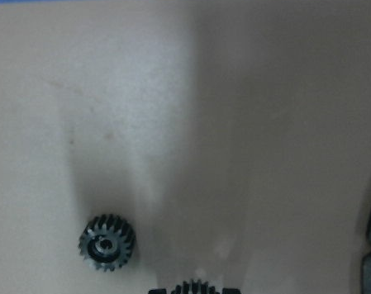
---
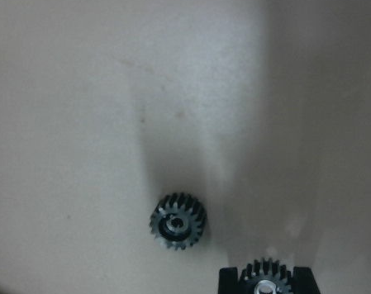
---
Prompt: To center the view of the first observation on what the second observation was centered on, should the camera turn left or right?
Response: Left

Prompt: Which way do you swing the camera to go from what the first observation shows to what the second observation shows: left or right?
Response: Left

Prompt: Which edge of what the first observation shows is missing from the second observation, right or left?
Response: Right

